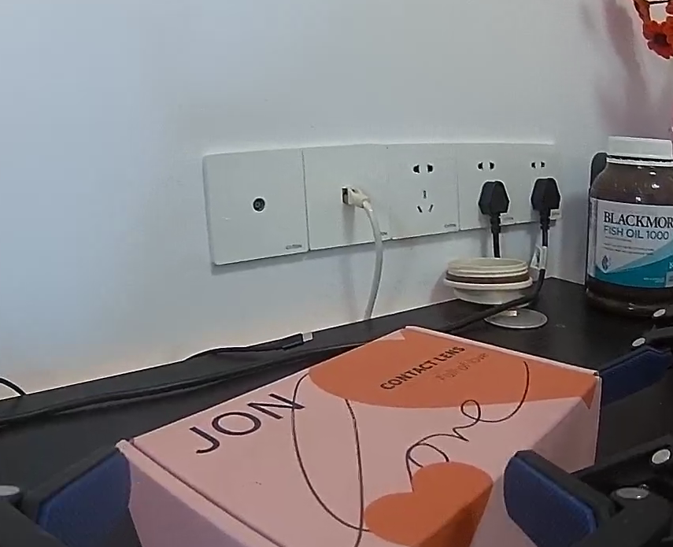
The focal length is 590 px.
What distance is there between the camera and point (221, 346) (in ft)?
1.586

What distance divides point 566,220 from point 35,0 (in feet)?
1.975

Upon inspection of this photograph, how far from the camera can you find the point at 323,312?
529 mm

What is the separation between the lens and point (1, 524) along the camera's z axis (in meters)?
0.076

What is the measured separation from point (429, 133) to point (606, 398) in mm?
369

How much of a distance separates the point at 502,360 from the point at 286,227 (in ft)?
0.935

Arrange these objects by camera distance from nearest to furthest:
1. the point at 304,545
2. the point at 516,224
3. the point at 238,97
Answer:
1. the point at 304,545
2. the point at 238,97
3. the point at 516,224

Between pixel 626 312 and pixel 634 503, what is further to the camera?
pixel 626 312

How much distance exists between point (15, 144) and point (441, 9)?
419 millimetres

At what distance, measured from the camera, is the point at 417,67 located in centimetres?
54.7

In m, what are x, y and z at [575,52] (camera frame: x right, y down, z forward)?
(0.299, -0.281, 0.660)

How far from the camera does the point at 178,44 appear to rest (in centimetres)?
43.2

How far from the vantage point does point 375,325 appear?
522 millimetres

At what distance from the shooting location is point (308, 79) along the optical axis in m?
0.492

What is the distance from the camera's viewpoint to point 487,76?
0.592 m

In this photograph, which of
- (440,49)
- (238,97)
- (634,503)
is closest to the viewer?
(634,503)

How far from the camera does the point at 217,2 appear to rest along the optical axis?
0.442 metres

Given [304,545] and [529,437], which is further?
[529,437]

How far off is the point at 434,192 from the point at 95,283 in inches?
12.83

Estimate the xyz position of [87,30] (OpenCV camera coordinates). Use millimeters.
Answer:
(-187, -189, 394)

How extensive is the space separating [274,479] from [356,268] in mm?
378

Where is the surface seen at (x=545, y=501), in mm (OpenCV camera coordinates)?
(46, 48, 115)

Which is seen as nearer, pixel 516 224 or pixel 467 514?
pixel 467 514
